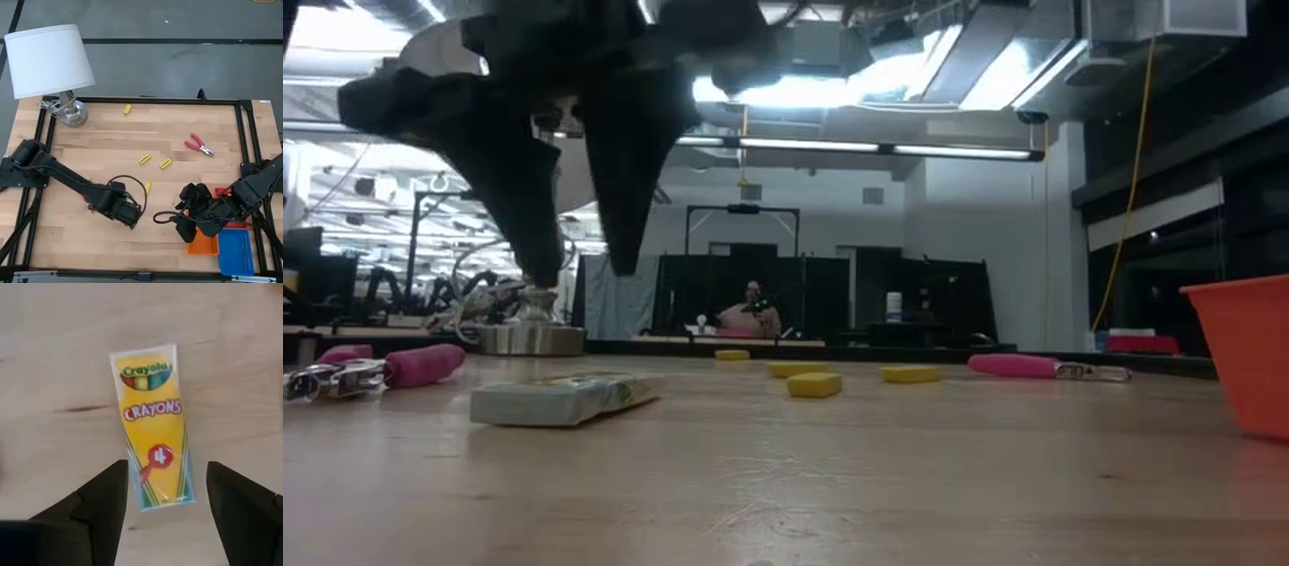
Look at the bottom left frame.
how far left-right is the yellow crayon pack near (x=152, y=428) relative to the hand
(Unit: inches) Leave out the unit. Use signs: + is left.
0.2

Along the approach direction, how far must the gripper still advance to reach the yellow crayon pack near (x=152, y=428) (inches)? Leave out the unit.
1.6

